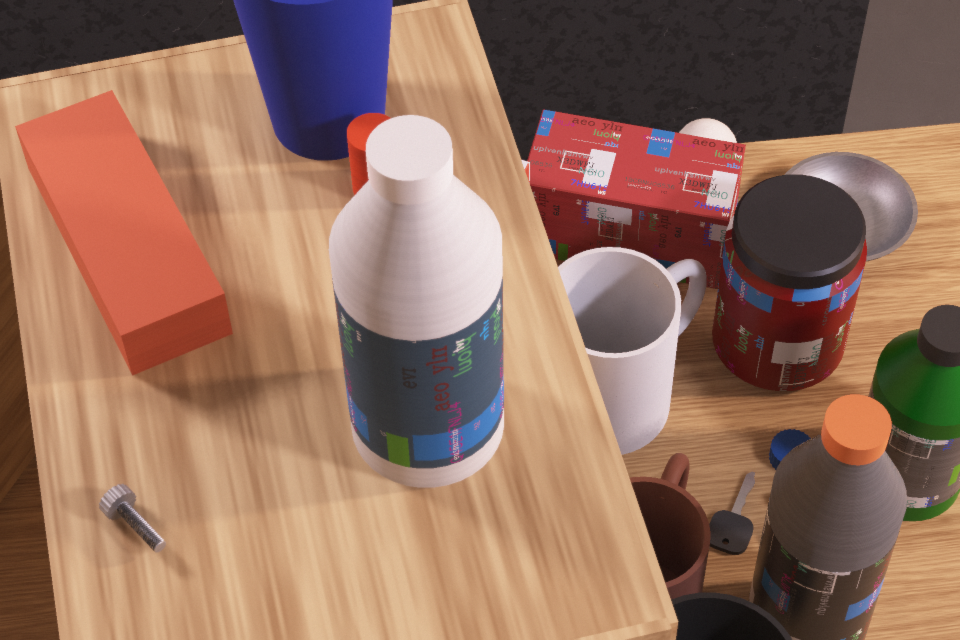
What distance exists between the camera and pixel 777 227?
1.059 metres

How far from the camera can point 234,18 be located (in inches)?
61.13

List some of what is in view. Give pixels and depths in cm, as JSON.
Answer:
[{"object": "bolt", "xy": [124, 509], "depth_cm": 77.8}, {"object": "mug", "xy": [630, 319], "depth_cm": 111.7}]

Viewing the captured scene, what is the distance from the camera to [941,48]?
2212 mm

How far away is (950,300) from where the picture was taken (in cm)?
116.9

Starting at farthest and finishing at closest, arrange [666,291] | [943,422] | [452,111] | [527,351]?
[666,291] > [943,422] > [452,111] > [527,351]

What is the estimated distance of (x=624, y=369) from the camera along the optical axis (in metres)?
1.038

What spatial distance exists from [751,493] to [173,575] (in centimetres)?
42.3

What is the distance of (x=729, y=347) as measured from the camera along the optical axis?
3.671 feet

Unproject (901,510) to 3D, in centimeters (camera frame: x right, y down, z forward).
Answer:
(19.9, 9.0, 91.5)

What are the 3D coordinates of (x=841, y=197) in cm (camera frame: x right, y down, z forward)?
(20.0, -6.8, 107.1)

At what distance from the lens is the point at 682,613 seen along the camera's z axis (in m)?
0.947

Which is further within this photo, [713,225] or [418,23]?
[713,225]

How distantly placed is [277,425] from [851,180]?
20.87 inches

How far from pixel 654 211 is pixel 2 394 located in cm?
38.4

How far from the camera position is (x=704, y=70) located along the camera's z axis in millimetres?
1662

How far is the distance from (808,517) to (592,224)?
0.995 ft

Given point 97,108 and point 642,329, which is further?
point 642,329
